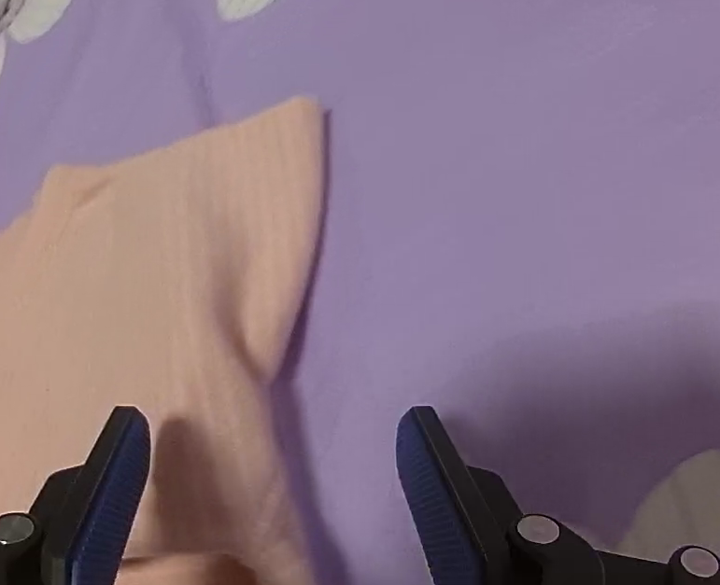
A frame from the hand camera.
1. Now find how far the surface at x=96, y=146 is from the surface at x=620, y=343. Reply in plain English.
distance from the surface at x=620, y=343 to the surface at x=96, y=146 is roughly 243 mm
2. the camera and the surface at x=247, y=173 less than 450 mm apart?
Yes
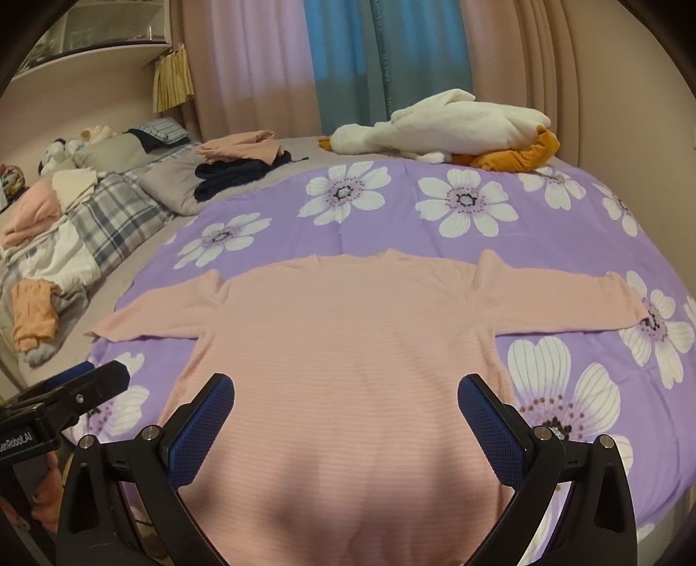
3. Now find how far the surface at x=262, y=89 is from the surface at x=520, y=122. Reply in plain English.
distance from the surface at x=520, y=122 to the surface at x=262, y=89 is roughly 1360 mm
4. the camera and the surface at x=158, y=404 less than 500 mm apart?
Yes
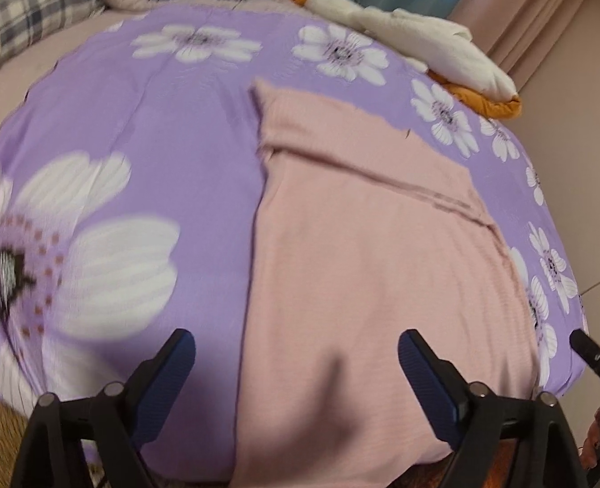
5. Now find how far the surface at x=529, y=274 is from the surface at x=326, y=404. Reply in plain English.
distance from the surface at x=326, y=404 to the surface at x=529, y=274 is roughly 450 mm
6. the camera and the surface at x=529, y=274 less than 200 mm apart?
No
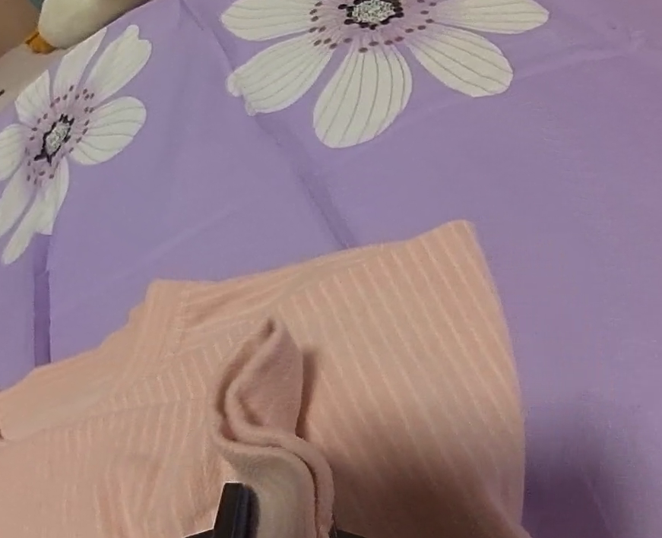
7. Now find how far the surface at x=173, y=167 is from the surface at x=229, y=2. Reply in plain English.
distance from the surface at x=229, y=2 to the surface at x=173, y=167 is roughly 188 mm
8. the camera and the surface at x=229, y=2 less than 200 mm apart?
No
